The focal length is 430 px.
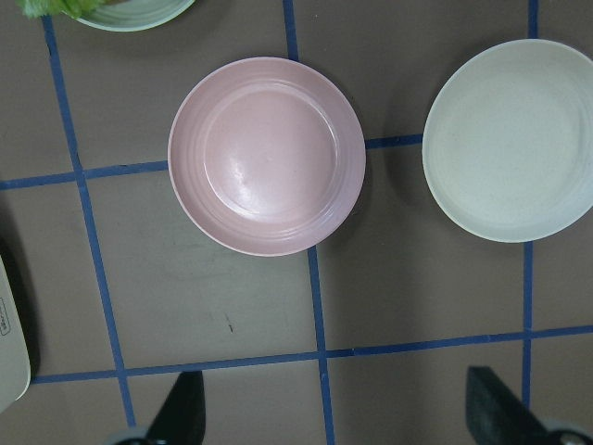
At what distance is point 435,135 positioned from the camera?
0.44 m

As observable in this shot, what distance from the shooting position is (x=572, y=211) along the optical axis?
44.9 centimetres

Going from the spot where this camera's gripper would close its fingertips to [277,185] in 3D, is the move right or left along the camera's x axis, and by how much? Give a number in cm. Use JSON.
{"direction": "left", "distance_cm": 3.5}

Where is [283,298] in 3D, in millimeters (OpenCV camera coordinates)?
(-17, 85, 494)

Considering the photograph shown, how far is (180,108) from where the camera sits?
1.385ft

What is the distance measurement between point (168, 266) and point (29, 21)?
0.936 ft

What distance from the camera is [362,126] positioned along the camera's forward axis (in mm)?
452

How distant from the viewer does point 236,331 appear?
50.3cm

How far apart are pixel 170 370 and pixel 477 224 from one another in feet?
1.27

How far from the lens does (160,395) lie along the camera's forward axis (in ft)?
1.71

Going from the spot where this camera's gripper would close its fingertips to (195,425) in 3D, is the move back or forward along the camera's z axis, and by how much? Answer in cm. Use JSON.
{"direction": "back", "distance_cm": 2.6}

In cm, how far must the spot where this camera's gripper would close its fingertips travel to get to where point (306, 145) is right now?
32.5

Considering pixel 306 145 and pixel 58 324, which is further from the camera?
pixel 58 324

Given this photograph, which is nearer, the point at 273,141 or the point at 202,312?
the point at 273,141

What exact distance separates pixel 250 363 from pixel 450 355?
0.24 m

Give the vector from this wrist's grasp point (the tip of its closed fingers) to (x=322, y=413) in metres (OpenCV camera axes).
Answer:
(0.017, 0.174, 0.366)

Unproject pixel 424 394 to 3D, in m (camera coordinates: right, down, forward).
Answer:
(0.152, 0.206, 0.520)

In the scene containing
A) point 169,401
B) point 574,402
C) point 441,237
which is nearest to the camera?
point 169,401

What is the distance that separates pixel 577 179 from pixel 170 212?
43.6 cm

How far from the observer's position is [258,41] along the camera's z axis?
0.43 meters

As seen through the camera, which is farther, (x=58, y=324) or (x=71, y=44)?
(x=58, y=324)

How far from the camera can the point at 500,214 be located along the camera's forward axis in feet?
1.51

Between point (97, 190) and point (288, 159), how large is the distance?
21.0cm

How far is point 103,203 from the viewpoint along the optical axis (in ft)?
1.54

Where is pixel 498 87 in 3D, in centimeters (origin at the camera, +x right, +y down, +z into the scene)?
(20.1, -13.8, 43.3)

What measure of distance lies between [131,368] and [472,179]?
44.6 cm

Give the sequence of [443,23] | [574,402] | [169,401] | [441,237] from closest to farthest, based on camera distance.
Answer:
[169,401] → [443,23] → [441,237] → [574,402]
